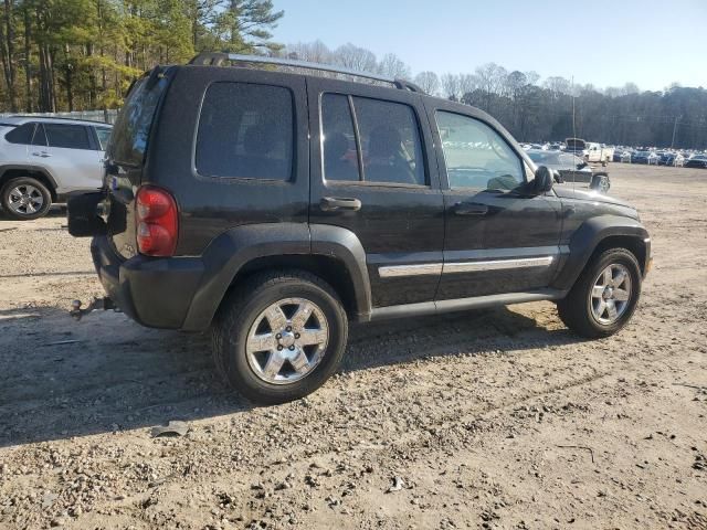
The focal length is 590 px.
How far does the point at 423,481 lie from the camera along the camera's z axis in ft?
9.71

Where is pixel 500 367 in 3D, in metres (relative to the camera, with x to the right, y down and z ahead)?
(1.13, 0.79, 4.51)

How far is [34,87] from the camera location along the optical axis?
40312 mm

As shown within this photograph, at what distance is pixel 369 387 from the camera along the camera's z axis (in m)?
4.04

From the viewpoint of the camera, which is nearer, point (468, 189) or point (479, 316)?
point (468, 189)

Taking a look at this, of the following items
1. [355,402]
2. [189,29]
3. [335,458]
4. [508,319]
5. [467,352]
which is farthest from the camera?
[189,29]

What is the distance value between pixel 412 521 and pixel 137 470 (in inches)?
55.0

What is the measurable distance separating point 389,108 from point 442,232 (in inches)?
37.0

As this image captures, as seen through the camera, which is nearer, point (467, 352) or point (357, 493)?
point (357, 493)

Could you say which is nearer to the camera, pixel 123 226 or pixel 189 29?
pixel 123 226

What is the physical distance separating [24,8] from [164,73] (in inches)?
1433

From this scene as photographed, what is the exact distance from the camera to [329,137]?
376cm

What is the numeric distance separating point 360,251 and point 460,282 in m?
0.95

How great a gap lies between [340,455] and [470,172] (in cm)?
229

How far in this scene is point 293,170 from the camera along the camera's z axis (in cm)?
361

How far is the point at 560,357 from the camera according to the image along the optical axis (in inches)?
188

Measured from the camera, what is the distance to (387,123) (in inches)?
159

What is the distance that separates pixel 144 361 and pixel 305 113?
212 centimetres

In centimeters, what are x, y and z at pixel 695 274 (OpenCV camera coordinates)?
(471, 13, 807)

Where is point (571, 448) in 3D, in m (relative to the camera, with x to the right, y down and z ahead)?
(1.24, 1.05, 3.33)

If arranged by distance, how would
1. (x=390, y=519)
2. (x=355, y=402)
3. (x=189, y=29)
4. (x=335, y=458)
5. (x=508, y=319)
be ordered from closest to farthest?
(x=390, y=519), (x=335, y=458), (x=355, y=402), (x=508, y=319), (x=189, y=29)

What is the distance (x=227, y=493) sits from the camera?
2.81m

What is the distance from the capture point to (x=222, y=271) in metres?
3.37
